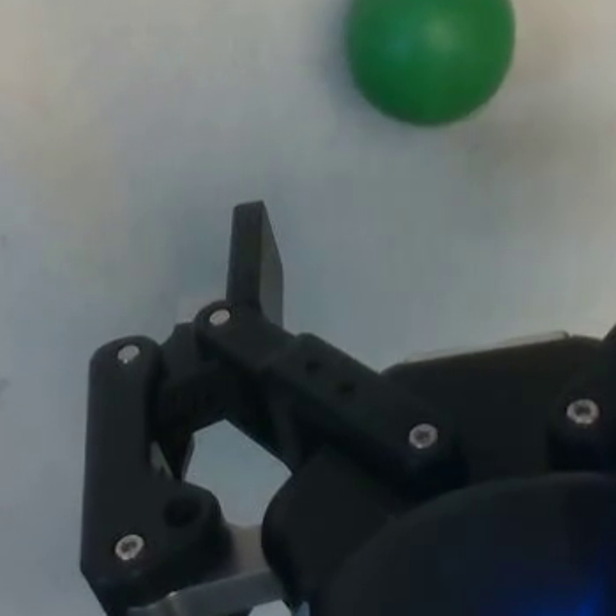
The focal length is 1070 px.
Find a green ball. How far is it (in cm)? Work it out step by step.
Location: (433, 27)
Edges: (346, 34), (514, 34)
Apparent size = 514 − 346 = 168 px
Real size ≈ 4.1 cm
Distance = focal length × real size ÷ apparent size = 1070 × 4.1 ÷ 168 = 26.1 cm
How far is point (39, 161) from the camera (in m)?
0.322
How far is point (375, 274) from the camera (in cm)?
35.1
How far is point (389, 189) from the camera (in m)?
0.330
